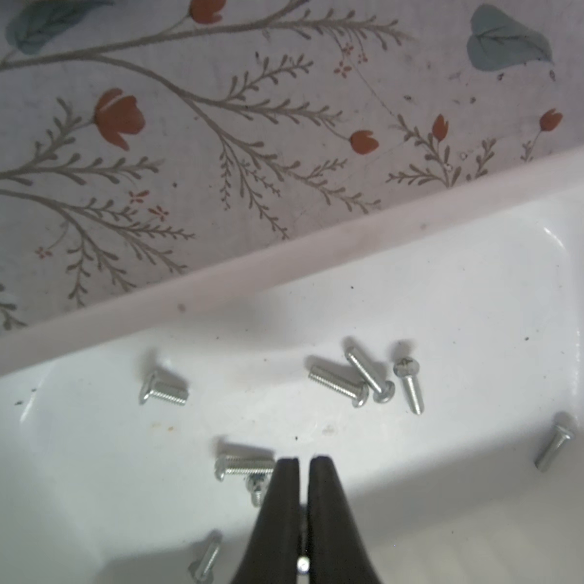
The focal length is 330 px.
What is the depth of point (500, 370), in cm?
12.9
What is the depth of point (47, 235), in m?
0.10
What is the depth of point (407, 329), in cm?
12.2
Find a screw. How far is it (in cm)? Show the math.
Location: (321, 375)
Opposite edges: (308, 375), (367, 397)
Span in pixels = √((367 - 308)² + (397 - 375)²) = 63 px
Real span ≈ 2.4 cm
Depth = focal length · real span / span in pixels = 330 · 2.4 / 63 = 12.6 cm
